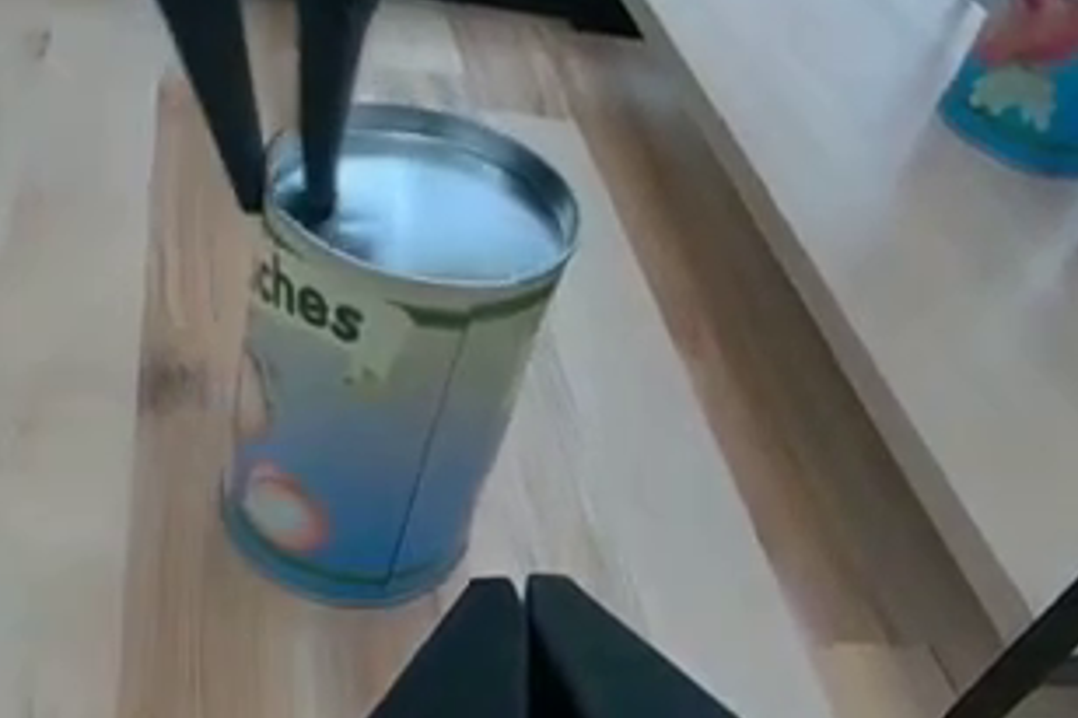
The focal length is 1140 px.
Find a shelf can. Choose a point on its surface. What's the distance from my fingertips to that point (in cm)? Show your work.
Where the fingertips would meet: pixel (506, 636), depth ~ 10.9 cm
Shelf can: pixel (397, 295), depth ~ 22.3 cm
Ahead = object depth - fingertip depth = 22.3 - 10.9 = 11.4 cm
Right of the fingertips ~ -1.0 cm
Down from the fingertips ~ -4.7 cm
Straight-line distance = sqrt(ahead**2 + right**2 + down**2) = sqrt(11.4**2 + (-1.0)**2 + (-4.7)**2) = 12.4 cm
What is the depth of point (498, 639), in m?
0.089
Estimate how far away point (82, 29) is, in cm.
46.1
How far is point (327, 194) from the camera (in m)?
0.231
